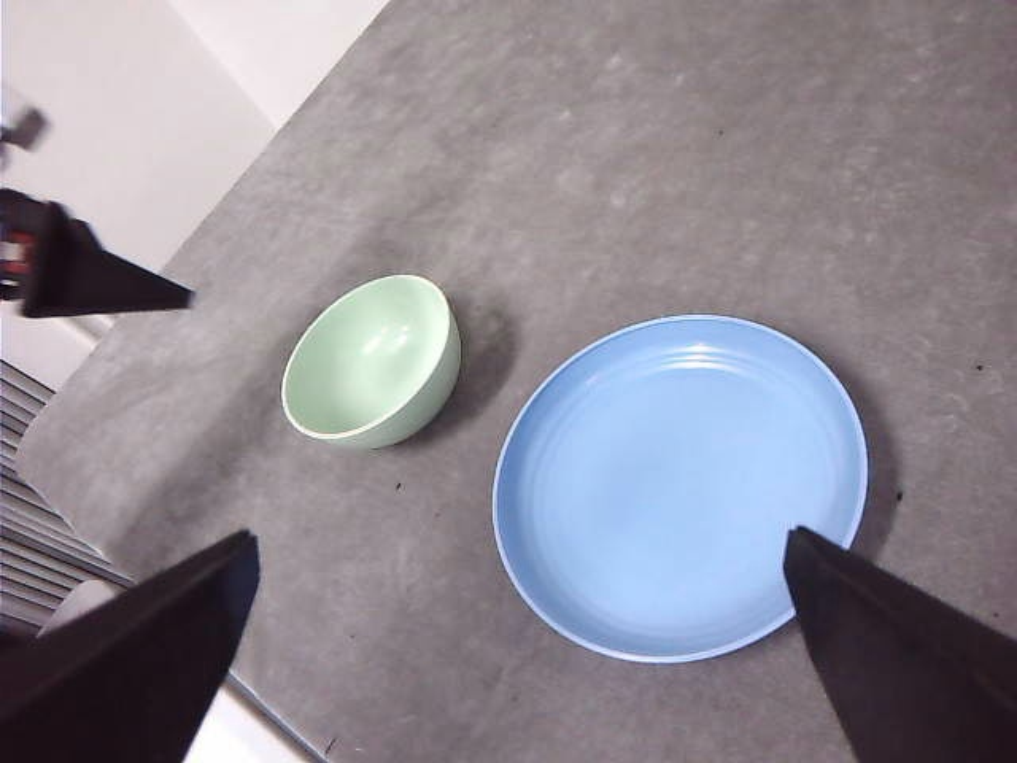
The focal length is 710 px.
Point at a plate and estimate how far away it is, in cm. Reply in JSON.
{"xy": [680, 485], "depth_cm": 39.5}
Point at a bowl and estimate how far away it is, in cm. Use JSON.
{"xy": [372, 361], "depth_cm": 56.6}
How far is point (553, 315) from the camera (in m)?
0.512
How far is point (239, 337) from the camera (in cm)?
67.1
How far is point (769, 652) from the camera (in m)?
0.336
